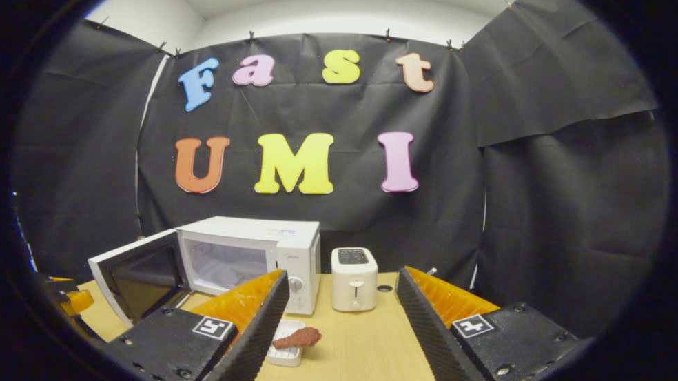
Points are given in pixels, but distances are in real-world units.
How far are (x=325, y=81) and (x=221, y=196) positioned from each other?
0.82 meters

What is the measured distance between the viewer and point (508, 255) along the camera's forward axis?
69.3 cm

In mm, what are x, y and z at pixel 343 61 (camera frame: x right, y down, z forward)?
(27, -782, 1006)

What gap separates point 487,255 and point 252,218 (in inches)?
44.13

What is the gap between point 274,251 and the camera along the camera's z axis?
0.54 m

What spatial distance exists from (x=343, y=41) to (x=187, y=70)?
92.6 cm

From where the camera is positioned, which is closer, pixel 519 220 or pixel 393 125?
pixel 519 220

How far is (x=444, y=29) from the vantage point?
1062 millimetres

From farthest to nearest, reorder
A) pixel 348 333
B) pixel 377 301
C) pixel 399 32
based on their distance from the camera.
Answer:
pixel 399 32
pixel 377 301
pixel 348 333

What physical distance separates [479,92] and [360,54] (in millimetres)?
692

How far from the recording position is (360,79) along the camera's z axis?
1.01 m

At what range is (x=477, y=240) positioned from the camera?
0.92m

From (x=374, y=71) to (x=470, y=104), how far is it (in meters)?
0.56

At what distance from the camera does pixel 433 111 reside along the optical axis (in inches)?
37.65

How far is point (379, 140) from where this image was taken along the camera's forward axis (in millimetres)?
985

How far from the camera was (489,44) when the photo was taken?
0.68 meters

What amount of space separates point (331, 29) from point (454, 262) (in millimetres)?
1667

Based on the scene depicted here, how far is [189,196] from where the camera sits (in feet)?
2.97

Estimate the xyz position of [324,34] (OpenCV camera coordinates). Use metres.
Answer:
(-0.079, -1.040, 1.005)

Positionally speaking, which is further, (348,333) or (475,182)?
(475,182)

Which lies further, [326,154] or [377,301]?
[326,154]

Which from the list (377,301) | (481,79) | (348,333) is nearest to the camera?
(348,333)

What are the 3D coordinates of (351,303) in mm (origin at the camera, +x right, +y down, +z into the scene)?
(36, 353, 539)
